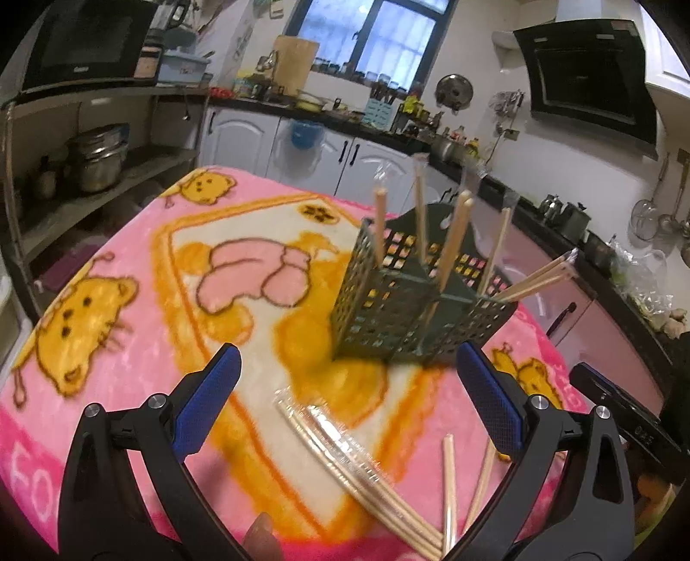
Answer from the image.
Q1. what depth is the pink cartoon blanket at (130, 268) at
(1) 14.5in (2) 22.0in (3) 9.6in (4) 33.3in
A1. (3) 9.6in

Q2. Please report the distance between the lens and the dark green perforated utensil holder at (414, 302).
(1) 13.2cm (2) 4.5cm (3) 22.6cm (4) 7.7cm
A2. (3) 22.6cm

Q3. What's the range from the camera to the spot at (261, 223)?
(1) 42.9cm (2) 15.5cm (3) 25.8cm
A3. (1) 42.9cm

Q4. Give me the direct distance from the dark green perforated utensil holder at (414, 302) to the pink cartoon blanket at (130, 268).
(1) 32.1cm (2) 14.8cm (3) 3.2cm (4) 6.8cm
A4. (1) 32.1cm

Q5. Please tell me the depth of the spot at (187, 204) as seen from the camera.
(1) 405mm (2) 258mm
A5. (1) 405mm

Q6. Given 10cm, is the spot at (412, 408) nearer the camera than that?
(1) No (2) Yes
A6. (1) No

